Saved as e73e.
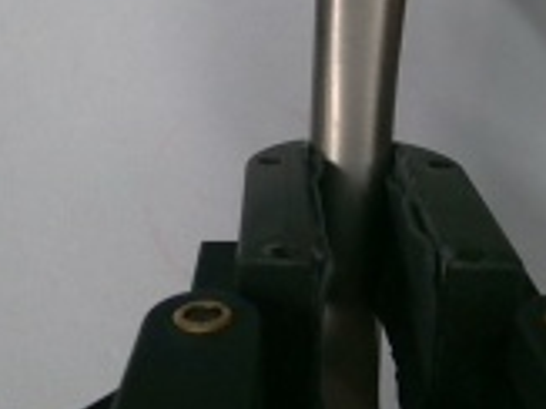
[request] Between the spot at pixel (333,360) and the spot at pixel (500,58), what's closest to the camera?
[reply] spot at pixel (333,360)
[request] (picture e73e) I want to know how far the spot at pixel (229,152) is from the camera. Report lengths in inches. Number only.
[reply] 5.7
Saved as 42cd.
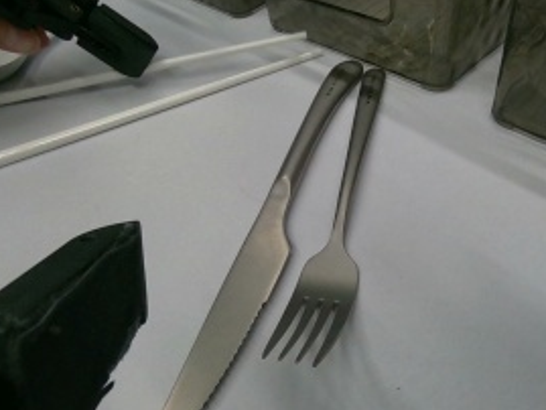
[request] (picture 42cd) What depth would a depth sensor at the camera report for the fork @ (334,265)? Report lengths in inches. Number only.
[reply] 6.9
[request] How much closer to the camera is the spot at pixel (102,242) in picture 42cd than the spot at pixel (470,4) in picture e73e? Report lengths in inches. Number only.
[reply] 2.6
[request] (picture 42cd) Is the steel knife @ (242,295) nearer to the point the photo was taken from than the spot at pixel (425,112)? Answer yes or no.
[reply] yes
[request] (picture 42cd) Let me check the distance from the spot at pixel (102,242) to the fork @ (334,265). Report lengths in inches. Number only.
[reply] 4.5
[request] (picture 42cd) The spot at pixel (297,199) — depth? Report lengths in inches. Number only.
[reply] 8.1
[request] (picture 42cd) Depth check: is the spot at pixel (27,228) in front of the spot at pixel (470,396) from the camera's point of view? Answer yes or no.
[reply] no
